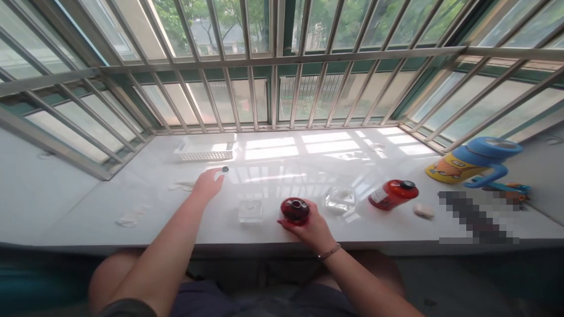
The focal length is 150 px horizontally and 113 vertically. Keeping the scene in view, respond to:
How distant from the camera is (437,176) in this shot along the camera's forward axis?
64.8 centimetres

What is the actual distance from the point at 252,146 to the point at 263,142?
0.07 m

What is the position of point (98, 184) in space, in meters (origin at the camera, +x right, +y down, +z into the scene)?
(-0.726, 0.138, 0.522)

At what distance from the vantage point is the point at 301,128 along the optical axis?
34.53 inches

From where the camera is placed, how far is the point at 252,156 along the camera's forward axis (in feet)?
2.33

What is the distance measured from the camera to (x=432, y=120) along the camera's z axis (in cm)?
81.9

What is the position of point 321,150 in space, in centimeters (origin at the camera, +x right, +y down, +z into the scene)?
(17.6, -5.1, 74.6)

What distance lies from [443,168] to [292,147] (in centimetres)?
53.3

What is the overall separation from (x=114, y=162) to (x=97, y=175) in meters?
0.10

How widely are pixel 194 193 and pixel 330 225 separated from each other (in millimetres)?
450

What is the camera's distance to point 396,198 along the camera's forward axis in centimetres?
48.9

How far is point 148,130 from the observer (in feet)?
2.59

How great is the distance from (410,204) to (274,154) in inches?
19.72

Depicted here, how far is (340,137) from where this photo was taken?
0.84 metres

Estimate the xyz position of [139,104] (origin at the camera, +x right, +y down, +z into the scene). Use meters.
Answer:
(-0.723, -0.362, 0.676)

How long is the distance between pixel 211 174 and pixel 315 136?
0.57 meters

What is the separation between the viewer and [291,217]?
40.6 centimetres

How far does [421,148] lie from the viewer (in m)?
0.82
